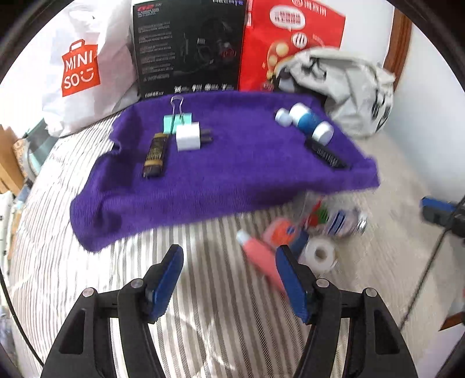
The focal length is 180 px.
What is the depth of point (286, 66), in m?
0.273
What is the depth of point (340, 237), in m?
0.165
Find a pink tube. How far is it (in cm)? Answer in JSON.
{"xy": [259, 259], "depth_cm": 14.0}
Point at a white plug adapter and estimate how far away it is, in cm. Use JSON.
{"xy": [188, 137], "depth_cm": 19.8}
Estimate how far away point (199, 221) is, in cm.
16.7
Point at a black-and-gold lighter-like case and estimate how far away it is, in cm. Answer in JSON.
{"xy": [155, 155], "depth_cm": 19.5}
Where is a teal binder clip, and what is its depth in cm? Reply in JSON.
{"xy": [178, 119], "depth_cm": 22.8}
